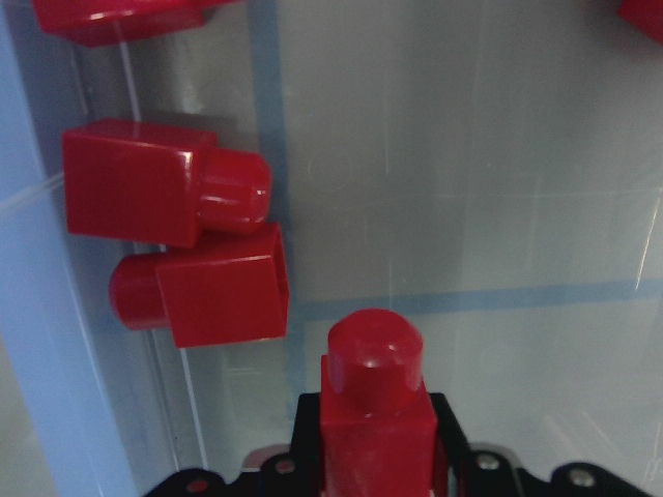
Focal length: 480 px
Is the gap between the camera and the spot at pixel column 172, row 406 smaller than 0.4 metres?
yes
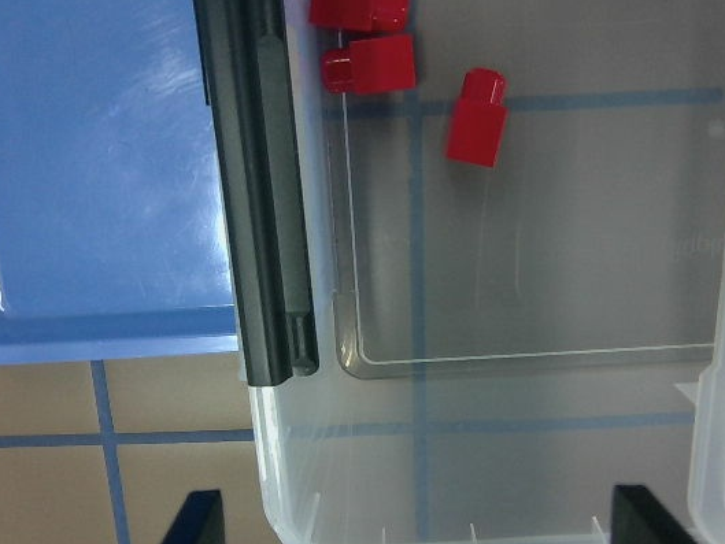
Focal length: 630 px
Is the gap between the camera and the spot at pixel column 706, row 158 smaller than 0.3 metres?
no
